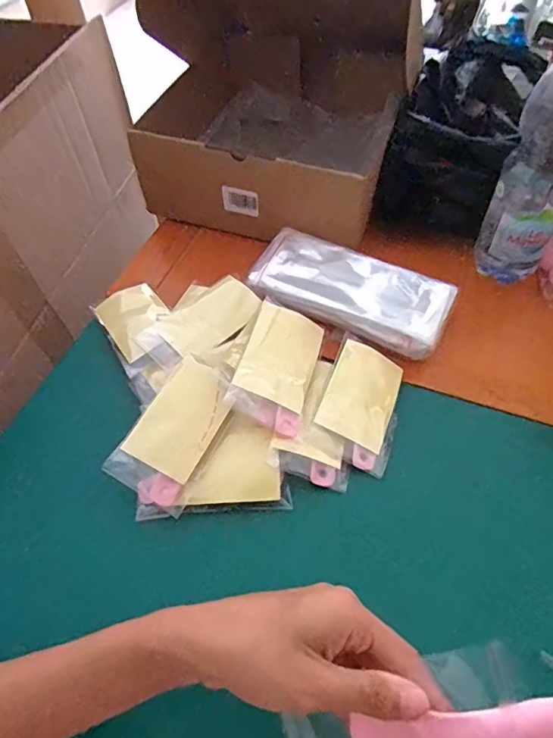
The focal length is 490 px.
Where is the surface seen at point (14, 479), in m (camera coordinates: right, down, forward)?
(-0.211, 0.089, 0.399)

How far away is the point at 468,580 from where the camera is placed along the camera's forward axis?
14.39 inches

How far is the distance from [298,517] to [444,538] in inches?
4.47

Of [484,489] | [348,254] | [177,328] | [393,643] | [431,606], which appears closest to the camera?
[393,643]

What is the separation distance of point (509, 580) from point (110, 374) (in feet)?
1.19

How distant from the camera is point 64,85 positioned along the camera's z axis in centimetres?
53.5

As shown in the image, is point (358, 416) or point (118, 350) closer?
point (358, 416)

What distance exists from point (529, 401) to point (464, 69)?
36.7 centimetres

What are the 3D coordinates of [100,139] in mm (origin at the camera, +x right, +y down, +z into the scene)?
(-219, -287, 617)

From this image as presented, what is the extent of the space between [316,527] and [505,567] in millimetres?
143

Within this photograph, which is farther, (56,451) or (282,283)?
(282,283)

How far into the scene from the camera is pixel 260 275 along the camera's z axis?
1.590 feet

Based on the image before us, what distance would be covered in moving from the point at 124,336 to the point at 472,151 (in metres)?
0.39

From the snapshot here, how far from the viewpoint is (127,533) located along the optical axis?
1.258 ft

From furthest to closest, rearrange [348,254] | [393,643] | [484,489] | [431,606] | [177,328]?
[348,254] > [177,328] > [484,489] > [431,606] > [393,643]

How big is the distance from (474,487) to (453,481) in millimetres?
17

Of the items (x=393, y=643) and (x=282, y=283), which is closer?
(x=393, y=643)

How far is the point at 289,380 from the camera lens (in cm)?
40.9

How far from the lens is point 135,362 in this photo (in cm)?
45.3

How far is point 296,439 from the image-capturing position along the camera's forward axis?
395mm

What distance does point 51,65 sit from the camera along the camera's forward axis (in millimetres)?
510

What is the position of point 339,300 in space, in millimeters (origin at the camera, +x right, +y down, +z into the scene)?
(61, -66, 476)

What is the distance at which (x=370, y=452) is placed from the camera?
1.335 feet
